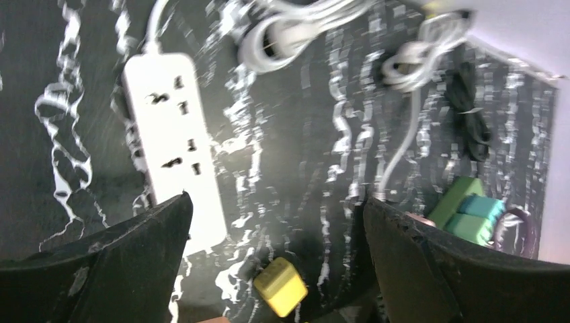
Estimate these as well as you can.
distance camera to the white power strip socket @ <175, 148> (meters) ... 0.227
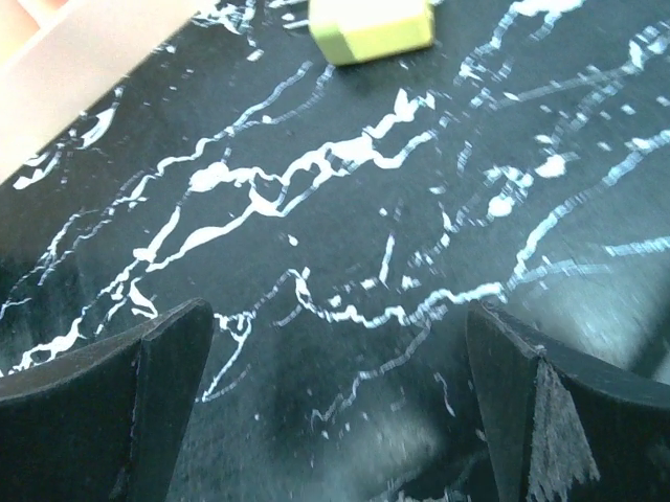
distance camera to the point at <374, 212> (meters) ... 0.177
